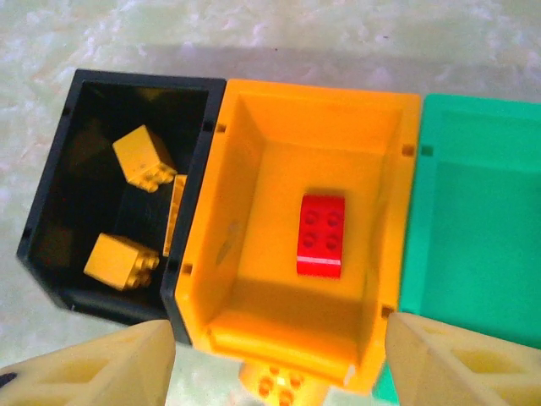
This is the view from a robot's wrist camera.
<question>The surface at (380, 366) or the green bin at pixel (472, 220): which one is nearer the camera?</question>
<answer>the surface at (380, 366)</answer>
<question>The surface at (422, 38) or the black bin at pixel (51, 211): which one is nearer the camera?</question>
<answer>the black bin at pixel (51, 211)</answer>
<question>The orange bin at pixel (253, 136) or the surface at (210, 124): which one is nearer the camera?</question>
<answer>the surface at (210, 124)</answer>
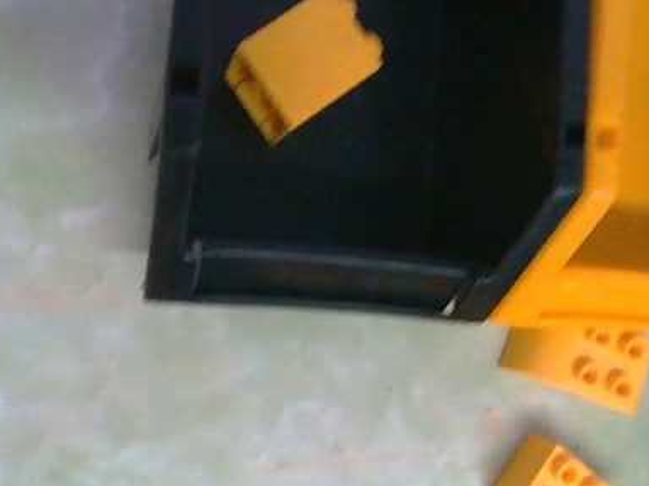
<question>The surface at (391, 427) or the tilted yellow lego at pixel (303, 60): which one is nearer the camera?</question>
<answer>the tilted yellow lego at pixel (303, 60)</answer>
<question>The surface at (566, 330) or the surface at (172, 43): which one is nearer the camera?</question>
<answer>the surface at (172, 43)</answer>
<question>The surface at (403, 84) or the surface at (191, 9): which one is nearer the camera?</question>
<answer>the surface at (191, 9)</answer>
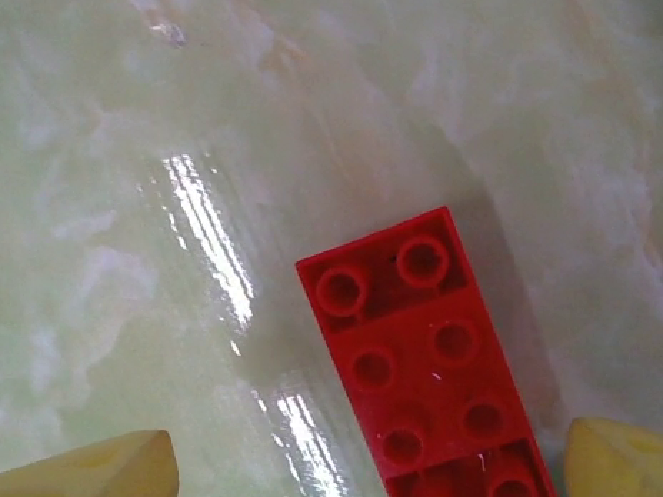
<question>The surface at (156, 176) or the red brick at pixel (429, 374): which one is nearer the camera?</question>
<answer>the red brick at pixel (429, 374)</answer>
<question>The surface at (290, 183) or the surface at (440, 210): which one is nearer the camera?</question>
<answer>the surface at (440, 210)</answer>
